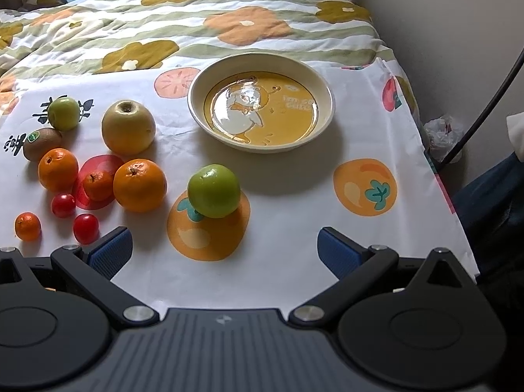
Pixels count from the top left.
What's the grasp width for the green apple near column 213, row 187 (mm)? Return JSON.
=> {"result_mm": 53}
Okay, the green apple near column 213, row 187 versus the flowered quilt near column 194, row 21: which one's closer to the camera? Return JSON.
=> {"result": "green apple"}
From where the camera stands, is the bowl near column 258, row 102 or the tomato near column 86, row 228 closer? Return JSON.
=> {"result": "tomato"}
